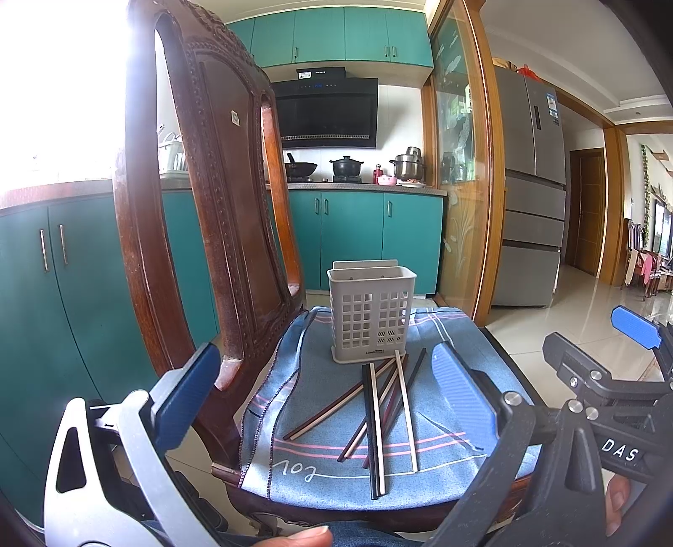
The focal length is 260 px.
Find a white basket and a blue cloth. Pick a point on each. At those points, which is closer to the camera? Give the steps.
White basket: at (370, 298), depth ≈ 36.7 cm
Blue cloth: at (300, 471), depth ≈ 18.7 cm
Compare the depths: 18.7 < 36.7
Closer: blue cloth
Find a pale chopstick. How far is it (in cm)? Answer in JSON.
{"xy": [335, 405], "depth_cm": 27.6}
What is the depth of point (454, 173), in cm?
139.8
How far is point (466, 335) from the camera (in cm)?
44.1
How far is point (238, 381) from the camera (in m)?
0.223
